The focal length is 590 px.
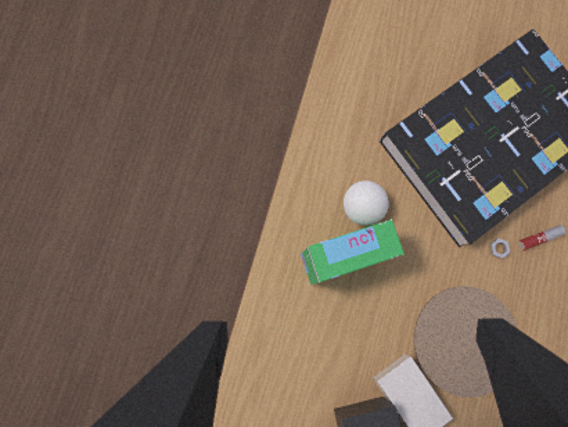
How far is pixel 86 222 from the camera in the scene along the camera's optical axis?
4.721ft

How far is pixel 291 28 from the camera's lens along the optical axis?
1.539m

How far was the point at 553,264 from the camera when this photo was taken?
1.785 feet

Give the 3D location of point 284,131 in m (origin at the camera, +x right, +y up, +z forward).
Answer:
(0.003, 0.210, 1.498)

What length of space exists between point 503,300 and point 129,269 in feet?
3.467

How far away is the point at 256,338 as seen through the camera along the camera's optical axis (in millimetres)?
521

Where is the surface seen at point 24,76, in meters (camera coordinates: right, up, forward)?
(-0.641, 0.339, 1.483)

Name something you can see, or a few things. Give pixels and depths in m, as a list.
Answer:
- coaster (455, 340): 0.525 m
- box (352, 251): 0.458 m
- nut (493, 250): 0.534 m
- book (496, 137): 0.529 m
- ball (366, 203): 0.503 m
- block (412, 397): 0.498 m

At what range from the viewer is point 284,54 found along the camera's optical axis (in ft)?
5.012

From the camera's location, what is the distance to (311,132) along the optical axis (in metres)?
0.550

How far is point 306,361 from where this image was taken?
52.0 centimetres

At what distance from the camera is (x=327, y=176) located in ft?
1.788
